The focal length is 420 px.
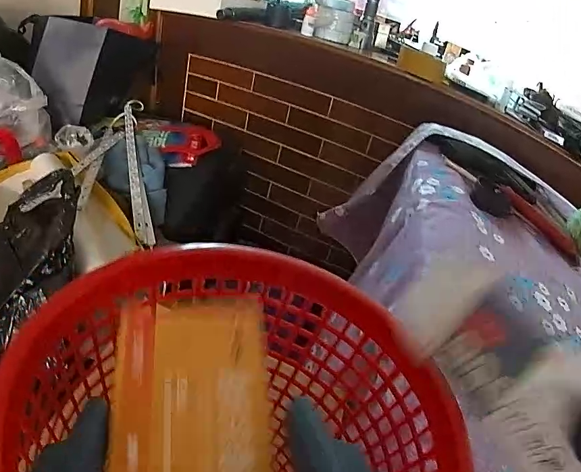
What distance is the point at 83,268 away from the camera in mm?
535

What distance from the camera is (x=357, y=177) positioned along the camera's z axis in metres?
0.958

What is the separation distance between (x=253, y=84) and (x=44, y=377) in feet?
3.008

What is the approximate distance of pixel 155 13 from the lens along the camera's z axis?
0.947 metres

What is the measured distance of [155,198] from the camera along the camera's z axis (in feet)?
2.490

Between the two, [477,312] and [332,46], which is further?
[332,46]

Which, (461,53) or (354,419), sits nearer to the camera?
(354,419)

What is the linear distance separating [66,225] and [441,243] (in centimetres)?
44.5

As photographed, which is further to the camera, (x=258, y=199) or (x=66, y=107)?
(x=258, y=199)

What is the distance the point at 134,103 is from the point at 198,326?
3.412ft

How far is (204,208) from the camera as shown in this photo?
2.859 feet

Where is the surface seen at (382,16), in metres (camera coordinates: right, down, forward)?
(0.248, -0.539, 0.907)

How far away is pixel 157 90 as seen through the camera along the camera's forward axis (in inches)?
41.99

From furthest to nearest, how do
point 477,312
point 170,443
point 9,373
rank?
point 477,312 > point 9,373 > point 170,443

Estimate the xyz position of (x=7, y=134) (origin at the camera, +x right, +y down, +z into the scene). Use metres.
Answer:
(-0.521, -0.217, 0.643)

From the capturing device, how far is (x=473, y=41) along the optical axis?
34.48 inches

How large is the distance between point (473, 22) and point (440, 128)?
0.473m

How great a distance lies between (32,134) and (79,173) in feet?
0.528

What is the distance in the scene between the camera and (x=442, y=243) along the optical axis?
38.8 cm

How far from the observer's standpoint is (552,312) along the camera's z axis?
36.2 centimetres

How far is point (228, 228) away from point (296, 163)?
236 mm

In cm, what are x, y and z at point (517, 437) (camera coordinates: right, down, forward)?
(15.4, 11.9, 21.7)

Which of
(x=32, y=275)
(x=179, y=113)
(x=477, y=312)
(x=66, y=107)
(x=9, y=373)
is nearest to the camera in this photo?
(x=9, y=373)
